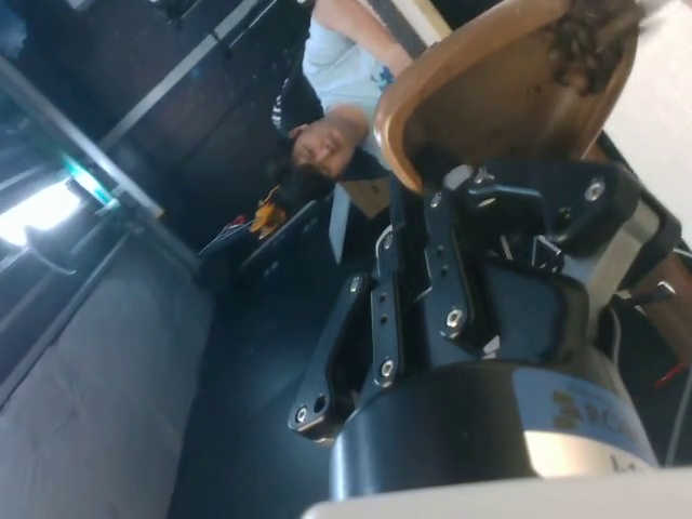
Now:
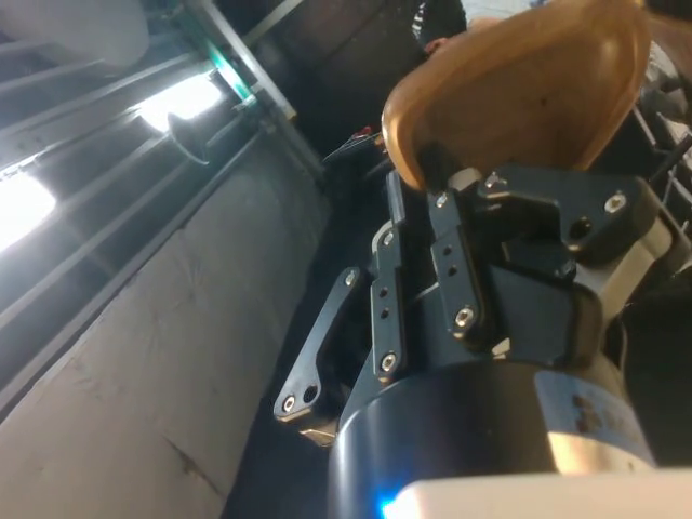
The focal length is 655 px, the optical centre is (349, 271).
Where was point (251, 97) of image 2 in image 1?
[113, 201]
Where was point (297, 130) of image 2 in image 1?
[167, 228]
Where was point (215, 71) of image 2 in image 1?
[71, 179]
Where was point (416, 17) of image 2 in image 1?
[275, 109]
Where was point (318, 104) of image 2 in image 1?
[185, 200]
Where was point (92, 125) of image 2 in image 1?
out of view
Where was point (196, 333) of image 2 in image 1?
[83, 455]
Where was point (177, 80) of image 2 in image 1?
[32, 192]
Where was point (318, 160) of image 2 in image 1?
[193, 254]
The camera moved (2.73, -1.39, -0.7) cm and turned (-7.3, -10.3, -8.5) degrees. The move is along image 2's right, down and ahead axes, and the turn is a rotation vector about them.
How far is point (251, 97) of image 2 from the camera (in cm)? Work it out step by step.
Match in image 1: (113, 201)
Lens distortion: small
With the camera's turn undone = (113, 201) rotated by (7.3, 10.3, 8.5) degrees = (253, 95)
Parallax in x = 253 - 251 = 2 px, too small to triangulate
Depth ≈ 475.2 cm
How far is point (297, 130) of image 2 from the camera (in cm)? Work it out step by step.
Match in image 1: (167, 228)
Lens distortion: small
With the camera's turn undone = (167, 228) rotated by (7.3, 10.3, 8.5) degrees = (301, 128)
Parallax in x = 301 - 297 = 4 px, too small to triangulate
Depth ≈ 520.4 cm
